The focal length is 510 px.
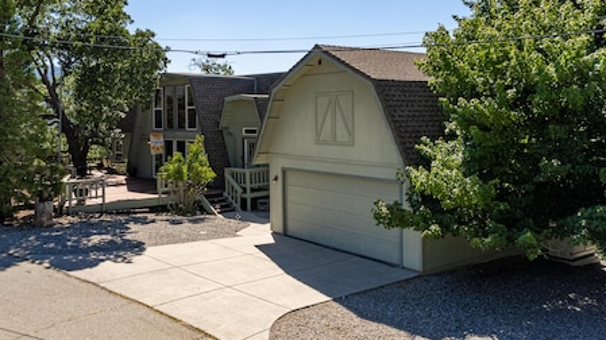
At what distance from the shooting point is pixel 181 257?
11.4 m

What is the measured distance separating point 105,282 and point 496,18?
32.2 feet

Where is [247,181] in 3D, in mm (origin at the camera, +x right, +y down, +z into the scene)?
(-2023, 411, 18428)

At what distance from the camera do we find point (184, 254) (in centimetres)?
1170

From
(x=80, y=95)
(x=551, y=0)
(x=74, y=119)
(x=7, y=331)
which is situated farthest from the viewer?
(x=74, y=119)

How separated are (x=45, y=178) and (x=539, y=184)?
12854 millimetres

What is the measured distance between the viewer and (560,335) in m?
7.56

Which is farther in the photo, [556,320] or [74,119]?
[74,119]

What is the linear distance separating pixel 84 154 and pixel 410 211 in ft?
58.1

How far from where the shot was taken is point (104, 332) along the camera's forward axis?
6.95m

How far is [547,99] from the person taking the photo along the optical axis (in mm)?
7622

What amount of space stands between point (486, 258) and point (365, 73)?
16.2 ft

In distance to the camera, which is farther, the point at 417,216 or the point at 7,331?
the point at 417,216

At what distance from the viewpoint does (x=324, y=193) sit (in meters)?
13.0

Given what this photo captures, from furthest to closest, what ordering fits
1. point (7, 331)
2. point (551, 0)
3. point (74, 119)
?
point (74, 119) → point (551, 0) → point (7, 331)

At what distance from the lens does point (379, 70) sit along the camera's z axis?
457 inches

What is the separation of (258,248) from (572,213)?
687cm

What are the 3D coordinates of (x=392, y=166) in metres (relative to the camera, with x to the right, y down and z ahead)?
(1.87, -0.08, 10.95)

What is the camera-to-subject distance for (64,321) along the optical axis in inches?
285

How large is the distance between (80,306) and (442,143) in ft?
21.8

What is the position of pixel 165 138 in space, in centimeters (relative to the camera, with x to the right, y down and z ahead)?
(-628, -145, 2284)

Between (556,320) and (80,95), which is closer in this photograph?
(556,320)

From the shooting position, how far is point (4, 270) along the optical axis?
971 cm
